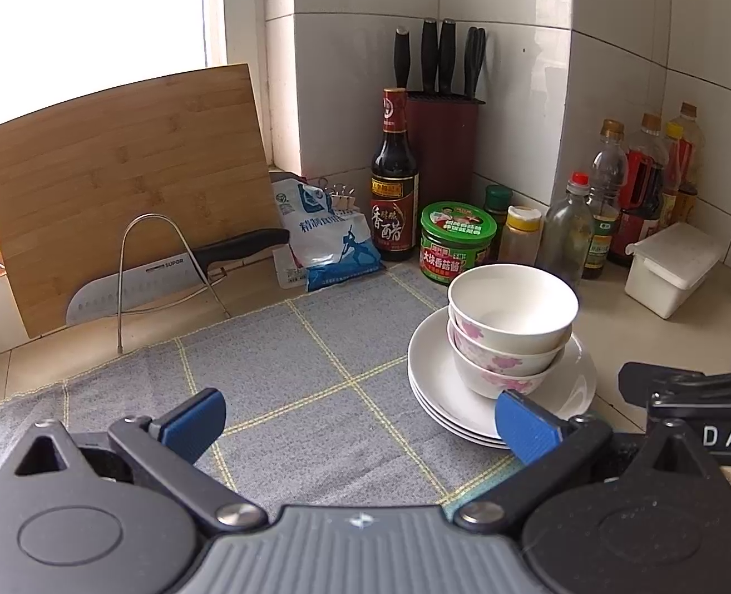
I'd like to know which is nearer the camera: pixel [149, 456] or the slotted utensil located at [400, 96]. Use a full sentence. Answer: I can't answer that: there isn't a slotted utensil in the photo.
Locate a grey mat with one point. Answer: [310, 366]
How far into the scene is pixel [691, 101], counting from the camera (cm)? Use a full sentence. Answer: From where the picture was taken, pixel [691, 101] is about 57.8 centimeters away.
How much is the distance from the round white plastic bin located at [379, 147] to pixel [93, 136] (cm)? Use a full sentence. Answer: This photo doesn't show any round white plastic bin.
